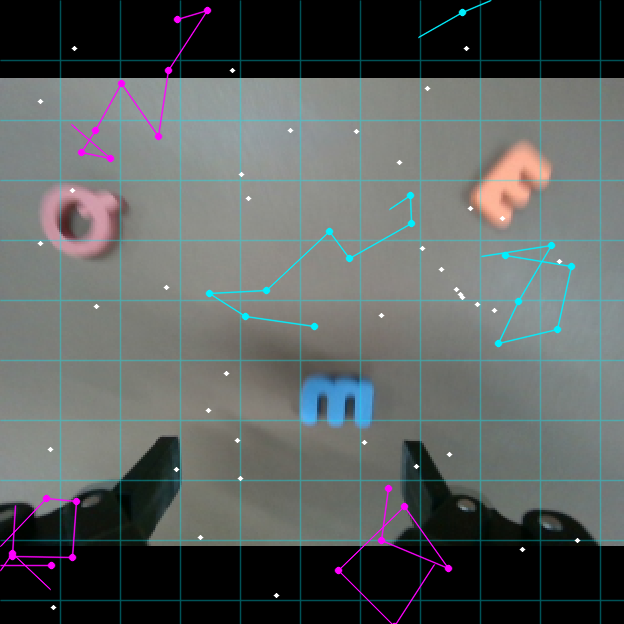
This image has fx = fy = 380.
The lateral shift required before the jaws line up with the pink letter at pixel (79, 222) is 104 millimetres left.
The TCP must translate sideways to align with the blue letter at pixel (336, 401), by 21 millimetres right.
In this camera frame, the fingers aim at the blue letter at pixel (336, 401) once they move up.
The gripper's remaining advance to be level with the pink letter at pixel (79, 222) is 27 millimetres.
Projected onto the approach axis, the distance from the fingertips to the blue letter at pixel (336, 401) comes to 31 millimetres.
